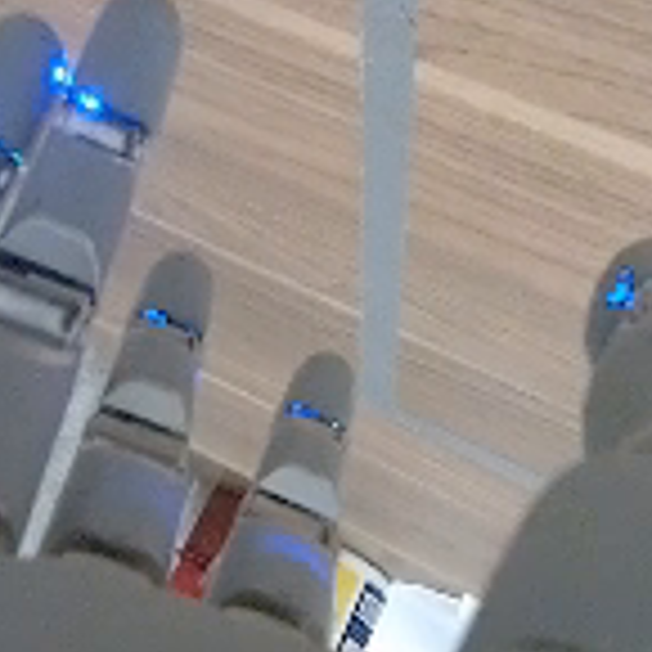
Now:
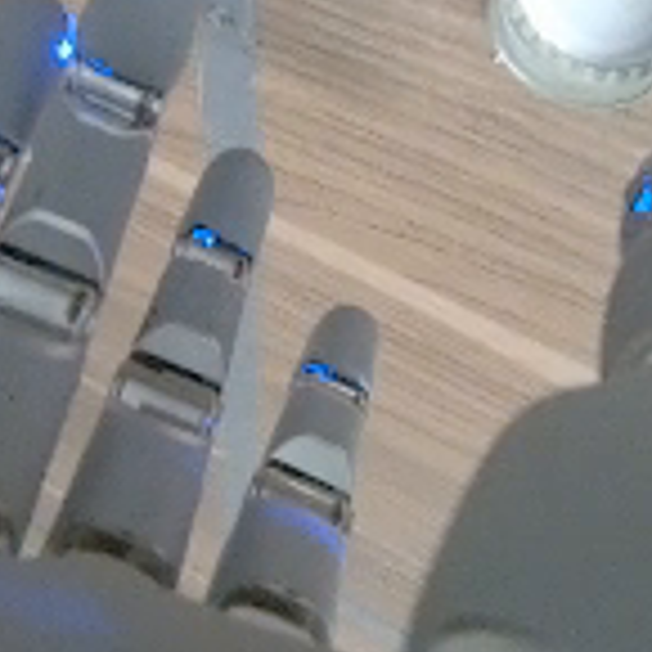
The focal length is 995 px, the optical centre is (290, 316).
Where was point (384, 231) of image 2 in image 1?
[549, 70]
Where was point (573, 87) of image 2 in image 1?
out of view
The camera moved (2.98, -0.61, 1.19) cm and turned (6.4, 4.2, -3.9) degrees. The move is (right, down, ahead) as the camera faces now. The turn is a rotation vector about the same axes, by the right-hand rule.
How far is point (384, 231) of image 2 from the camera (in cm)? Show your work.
Match in image 1: (549, 70)
Lens distortion: small, but non-square pixels can throw off triangulation
Depth by eye ~ 28.9 cm
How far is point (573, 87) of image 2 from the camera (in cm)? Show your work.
Match in image 1: out of view, so can't triangulate
Depth by eye ~ 21.0 cm
